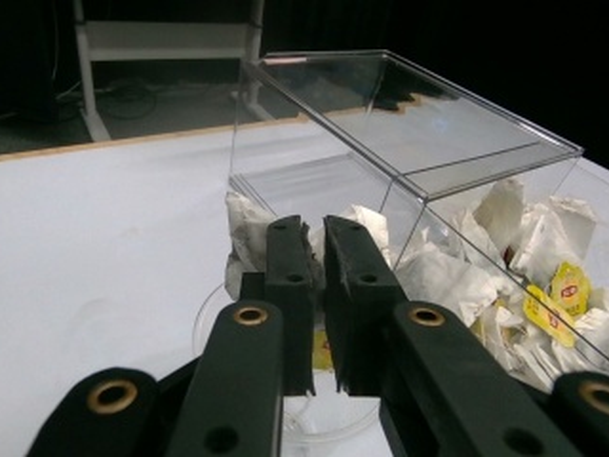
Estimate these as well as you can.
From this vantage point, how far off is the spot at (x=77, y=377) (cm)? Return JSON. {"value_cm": 20.5}
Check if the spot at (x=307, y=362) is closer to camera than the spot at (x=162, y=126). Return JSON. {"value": true}
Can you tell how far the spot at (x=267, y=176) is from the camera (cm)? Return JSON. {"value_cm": 30.6}
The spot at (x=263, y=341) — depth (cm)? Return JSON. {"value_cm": 6.5}
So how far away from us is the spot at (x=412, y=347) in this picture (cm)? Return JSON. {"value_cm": 6.6}
